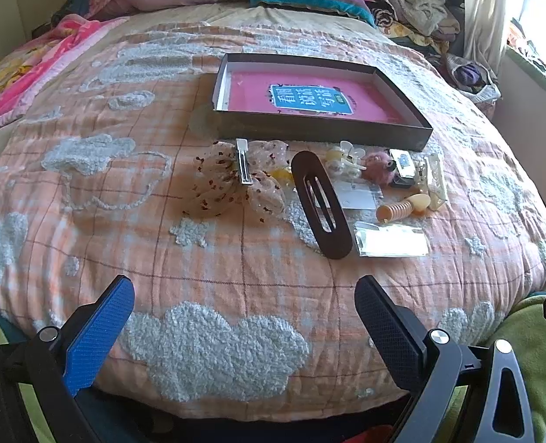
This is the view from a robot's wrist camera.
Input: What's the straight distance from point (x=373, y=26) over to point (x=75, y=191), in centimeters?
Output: 144.4 centimeters
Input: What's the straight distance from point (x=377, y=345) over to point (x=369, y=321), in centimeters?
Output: 1.2 centimeters
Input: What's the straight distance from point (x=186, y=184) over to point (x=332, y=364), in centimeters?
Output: 21.8 centimeters
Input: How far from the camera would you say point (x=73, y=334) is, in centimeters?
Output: 6.1 centimeters
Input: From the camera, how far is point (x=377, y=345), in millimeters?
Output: 92 millimeters
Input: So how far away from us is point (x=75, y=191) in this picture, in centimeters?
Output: 24.1 centimeters
